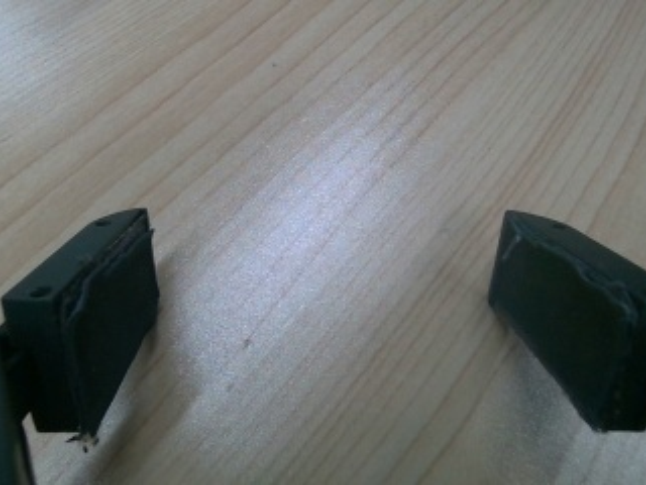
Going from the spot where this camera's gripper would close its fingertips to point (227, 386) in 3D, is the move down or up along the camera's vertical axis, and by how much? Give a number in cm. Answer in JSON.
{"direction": "down", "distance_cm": 3.0}

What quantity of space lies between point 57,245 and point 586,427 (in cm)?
12.9

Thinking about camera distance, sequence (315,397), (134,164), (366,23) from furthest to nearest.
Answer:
(366,23)
(134,164)
(315,397)

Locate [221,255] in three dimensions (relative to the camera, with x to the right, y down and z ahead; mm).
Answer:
(-25, 3, 107)

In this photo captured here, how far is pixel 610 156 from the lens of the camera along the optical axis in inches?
5.03

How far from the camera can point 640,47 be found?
147 mm

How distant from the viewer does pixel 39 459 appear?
84mm

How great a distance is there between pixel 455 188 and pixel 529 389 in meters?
0.052

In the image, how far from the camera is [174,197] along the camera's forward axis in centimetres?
11.3

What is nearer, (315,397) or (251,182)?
(315,397)

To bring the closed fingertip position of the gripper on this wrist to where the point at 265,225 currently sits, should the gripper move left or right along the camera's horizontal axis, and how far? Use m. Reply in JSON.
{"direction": "left", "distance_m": 0.018}

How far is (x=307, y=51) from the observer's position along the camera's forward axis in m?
0.137

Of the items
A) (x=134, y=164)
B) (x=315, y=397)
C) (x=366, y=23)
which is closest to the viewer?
(x=315, y=397)

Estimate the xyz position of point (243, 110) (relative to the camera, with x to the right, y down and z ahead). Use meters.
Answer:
(-0.023, -0.038, 0.126)

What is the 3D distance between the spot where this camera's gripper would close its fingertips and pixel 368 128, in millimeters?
39

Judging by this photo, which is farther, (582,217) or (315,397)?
(582,217)

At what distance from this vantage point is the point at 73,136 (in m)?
0.118

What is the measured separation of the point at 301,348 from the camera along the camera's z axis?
0.099 meters

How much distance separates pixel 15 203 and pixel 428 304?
0.108 meters

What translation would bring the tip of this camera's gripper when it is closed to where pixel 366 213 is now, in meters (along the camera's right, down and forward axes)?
(0.008, -0.010, 0.003)

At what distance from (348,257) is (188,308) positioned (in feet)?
0.132

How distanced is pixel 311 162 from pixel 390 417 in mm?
67

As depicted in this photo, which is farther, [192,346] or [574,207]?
[574,207]

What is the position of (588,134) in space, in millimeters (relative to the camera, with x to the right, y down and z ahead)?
(76, -31, 131)

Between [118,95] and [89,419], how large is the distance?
3.73 inches

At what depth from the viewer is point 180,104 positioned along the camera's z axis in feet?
0.412

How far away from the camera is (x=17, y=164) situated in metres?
0.114
